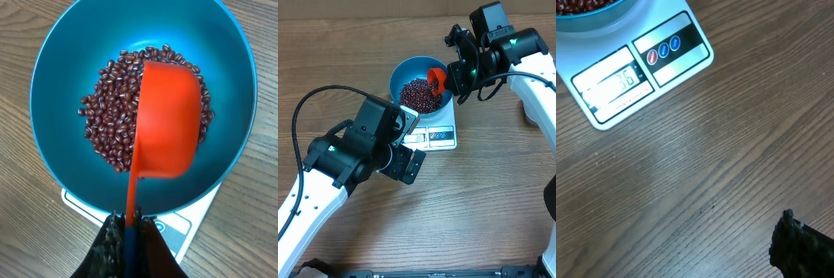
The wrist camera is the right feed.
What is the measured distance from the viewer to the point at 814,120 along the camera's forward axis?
32.7cm

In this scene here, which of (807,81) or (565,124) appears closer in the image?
(565,124)

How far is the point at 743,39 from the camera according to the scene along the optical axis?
30.5 centimetres

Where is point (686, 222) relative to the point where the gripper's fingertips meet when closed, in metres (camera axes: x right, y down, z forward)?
(0.005, 0.060, 0.190)

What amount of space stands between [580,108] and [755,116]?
0.200 meters

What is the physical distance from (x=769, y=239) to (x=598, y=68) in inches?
10.70

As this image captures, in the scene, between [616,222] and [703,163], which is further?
[703,163]

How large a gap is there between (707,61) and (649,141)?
0.357ft

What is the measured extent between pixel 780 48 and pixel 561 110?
0.264 m

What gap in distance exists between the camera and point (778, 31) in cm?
31.7

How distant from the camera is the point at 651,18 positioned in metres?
0.254

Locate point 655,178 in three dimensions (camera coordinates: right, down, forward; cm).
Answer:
(-4.5, 4.4, 27.5)

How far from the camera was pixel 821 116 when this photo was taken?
12.96 inches

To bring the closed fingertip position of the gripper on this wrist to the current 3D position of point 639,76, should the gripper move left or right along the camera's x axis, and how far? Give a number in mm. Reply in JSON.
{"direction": "left", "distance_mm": 44}

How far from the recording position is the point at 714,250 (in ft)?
0.956

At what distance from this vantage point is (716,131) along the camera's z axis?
295 mm

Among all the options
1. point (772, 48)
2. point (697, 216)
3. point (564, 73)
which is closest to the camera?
point (564, 73)

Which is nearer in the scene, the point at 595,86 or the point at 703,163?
the point at 595,86

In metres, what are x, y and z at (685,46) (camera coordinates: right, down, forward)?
(-0.011, -0.099, 0.268)

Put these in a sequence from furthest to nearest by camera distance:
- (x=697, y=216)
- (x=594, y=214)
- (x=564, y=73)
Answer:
(x=697, y=216) > (x=594, y=214) > (x=564, y=73)

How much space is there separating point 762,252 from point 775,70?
21.5cm

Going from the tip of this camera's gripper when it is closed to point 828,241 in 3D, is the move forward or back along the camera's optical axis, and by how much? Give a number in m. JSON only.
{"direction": "back", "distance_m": 0.017}

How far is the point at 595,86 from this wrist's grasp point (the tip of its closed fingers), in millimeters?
192

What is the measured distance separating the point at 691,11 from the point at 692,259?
0.273 meters

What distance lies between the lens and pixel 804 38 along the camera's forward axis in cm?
32.6

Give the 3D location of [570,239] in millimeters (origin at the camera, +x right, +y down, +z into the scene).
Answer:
(-133, 108, 250)

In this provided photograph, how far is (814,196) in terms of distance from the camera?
0.325 metres
